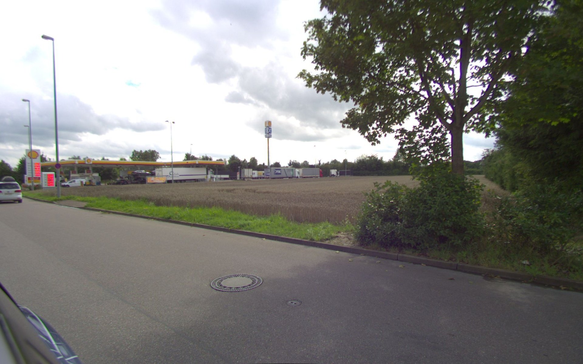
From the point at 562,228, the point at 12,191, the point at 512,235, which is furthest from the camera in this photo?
the point at 12,191

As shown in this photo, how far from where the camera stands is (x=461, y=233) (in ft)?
18.7

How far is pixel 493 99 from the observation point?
6259mm

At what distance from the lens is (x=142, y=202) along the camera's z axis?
51.8ft

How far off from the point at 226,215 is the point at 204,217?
0.78 metres

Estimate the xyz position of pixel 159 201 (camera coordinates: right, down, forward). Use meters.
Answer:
(-6.64, 1.03, 15.77)

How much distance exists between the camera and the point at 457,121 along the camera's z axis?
638 centimetres

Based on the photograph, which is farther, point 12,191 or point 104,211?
point 12,191

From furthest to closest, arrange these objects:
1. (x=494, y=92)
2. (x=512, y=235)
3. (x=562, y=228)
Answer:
(x=494, y=92) → (x=512, y=235) → (x=562, y=228)

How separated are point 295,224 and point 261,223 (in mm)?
1040

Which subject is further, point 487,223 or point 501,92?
point 501,92

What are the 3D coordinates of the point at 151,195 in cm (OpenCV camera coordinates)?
(-741, 80, 1655)

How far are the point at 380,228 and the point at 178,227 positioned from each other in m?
6.44

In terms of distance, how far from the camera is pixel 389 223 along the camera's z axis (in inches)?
264

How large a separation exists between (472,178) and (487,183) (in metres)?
0.29

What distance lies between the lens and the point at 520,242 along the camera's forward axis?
17.8 ft

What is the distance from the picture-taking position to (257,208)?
11.5 metres

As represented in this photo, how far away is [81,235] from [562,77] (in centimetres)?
1130

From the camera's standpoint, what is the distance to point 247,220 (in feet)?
32.3

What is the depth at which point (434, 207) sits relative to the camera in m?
5.98

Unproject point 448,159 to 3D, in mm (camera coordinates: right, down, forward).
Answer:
(3512, -452, 6606)

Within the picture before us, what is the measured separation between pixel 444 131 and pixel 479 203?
1903 mm

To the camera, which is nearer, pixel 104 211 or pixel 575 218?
pixel 575 218
